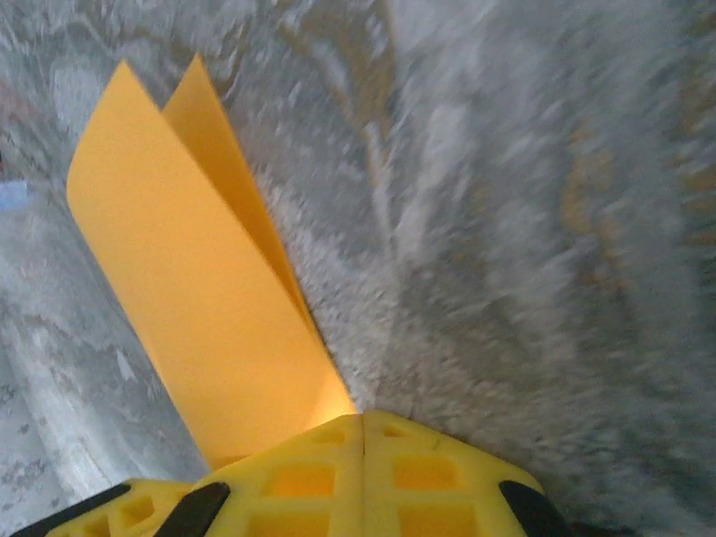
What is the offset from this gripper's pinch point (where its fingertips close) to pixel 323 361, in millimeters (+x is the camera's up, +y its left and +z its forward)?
(15, 9, 5)

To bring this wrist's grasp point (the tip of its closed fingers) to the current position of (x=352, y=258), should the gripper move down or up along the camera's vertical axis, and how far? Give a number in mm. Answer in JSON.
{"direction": "up", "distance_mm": 37}

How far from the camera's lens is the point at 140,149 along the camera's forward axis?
12.5 cm

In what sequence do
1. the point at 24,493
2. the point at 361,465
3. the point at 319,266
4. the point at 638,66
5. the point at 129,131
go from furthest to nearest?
the point at 24,493 → the point at 129,131 → the point at 319,266 → the point at 361,465 → the point at 638,66

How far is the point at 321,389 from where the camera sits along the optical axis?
10.2 cm

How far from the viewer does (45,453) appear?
2.017 feet

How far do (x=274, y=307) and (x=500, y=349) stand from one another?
5.7 cm

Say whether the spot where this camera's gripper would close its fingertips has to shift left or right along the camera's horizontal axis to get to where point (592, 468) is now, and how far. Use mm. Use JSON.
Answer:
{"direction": "right", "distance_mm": 33}

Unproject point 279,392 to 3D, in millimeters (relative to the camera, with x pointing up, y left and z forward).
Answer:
(-33, 21, 116)

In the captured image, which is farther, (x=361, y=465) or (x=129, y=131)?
(x=129, y=131)

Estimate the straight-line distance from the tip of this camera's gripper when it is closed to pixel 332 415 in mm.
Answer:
11

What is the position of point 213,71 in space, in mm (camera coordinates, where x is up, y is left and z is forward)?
(43, 32, 95)

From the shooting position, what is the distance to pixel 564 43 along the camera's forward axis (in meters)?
0.049

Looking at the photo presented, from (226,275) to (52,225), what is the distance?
0.169 metres

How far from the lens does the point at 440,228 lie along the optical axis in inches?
2.67

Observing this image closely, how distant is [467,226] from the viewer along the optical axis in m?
0.065

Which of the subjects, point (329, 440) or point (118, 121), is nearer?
point (329, 440)

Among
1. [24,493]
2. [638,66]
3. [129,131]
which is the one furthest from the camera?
[24,493]

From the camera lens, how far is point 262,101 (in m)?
0.087

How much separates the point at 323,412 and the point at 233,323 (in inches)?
1.45

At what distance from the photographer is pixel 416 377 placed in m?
0.081

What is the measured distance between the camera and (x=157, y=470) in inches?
9.00

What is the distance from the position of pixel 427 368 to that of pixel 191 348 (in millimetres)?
95

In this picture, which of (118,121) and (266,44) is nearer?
(266,44)

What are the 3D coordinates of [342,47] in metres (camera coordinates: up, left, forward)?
(0.036, 0.003, 0.070)

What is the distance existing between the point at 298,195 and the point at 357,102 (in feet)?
0.079

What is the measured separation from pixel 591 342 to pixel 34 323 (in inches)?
16.70
